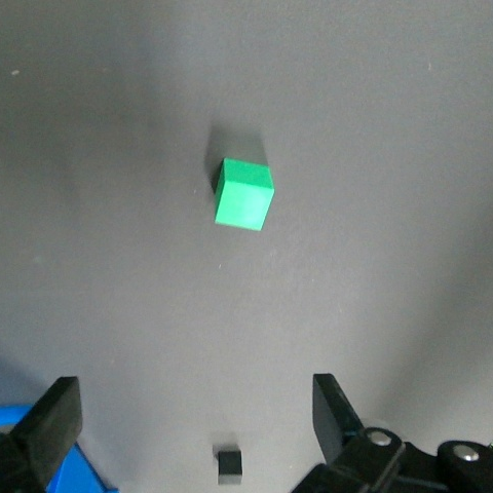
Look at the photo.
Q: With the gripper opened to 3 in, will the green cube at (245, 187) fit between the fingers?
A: Yes
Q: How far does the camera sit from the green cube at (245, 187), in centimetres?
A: Around 26.9 cm
